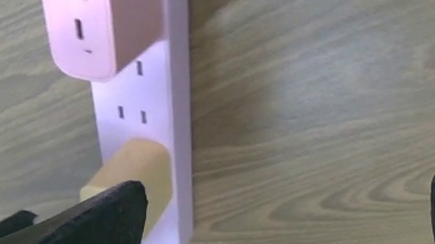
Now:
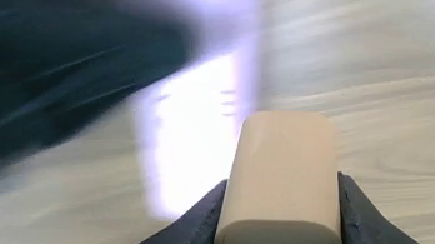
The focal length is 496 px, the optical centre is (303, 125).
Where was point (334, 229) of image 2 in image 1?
moved
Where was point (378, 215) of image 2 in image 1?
on the gripper
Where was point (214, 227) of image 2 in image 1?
on the gripper
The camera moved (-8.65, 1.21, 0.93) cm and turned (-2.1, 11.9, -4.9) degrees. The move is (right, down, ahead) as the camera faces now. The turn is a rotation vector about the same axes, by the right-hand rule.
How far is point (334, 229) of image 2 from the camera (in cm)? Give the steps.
In image 1: it moved, so can't triangulate
Depth ≈ 10.5 cm
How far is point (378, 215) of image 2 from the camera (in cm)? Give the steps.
In image 1: it moves with the camera, so can't triangulate
Depth ≈ 10.9 cm
